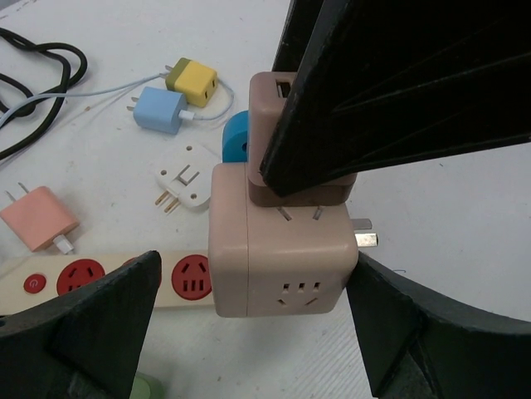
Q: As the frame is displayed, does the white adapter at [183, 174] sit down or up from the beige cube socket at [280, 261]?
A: up
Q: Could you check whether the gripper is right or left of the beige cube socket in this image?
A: left
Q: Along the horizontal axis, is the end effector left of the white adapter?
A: no
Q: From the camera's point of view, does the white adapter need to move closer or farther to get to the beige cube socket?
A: closer
